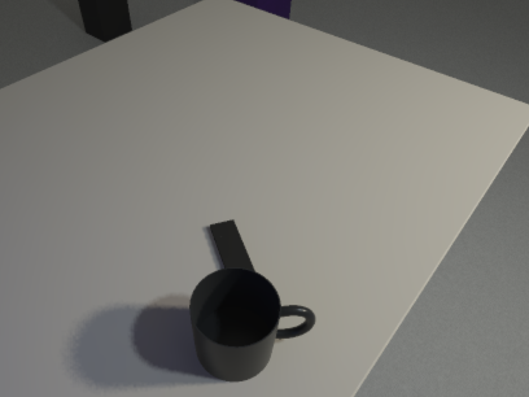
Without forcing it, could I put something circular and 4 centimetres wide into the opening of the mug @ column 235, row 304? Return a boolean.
True

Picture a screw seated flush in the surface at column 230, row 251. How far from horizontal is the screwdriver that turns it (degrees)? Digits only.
90

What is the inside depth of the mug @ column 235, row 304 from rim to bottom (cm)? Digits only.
7

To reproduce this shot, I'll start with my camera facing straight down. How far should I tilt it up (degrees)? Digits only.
45

